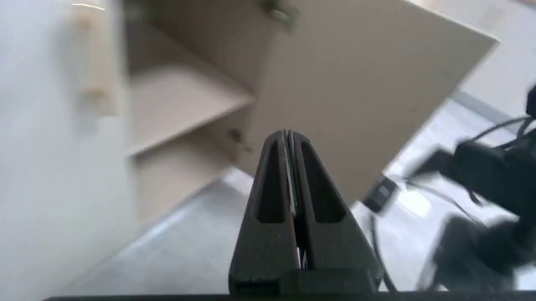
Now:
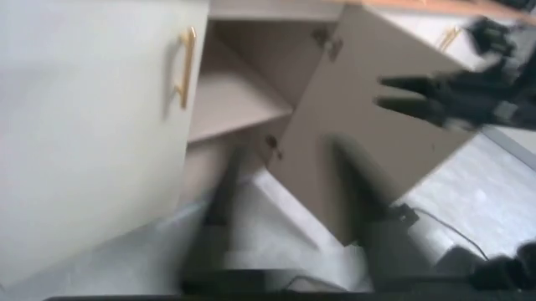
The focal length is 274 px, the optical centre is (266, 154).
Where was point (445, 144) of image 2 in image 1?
[426, 107]
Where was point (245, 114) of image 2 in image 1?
[200, 110]
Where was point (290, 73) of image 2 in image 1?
[243, 56]
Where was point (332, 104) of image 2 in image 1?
[296, 82]
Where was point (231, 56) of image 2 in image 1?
[173, 45]
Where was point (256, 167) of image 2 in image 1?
[223, 166]
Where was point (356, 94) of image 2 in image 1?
[321, 68]
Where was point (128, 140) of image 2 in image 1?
[39, 169]
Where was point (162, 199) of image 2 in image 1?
[115, 228]
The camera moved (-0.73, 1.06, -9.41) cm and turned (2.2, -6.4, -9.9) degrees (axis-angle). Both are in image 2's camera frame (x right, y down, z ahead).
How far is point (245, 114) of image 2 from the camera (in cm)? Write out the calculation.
Same point in image 1: (200, 110)
Lens distortion: small
Corrected for the turn = (200, 110) rotated by (-2.2, 6.4, 9.9) degrees = (239, 114)
Parallax in x = 239 − 245 = -6 px, too small to triangulate
Estimated depth ≈ 76.0 cm
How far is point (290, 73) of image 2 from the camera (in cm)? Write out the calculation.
Same point in image 1: (243, 56)
Lens distortion: small
Corrected for the turn = (243, 56) rotated by (-2.2, 6.4, 9.9) degrees = (290, 68)
Parallax in y = 68 − 73 = -5 px, too small to triangulate
Estimated depth ≈ 85.5 cm
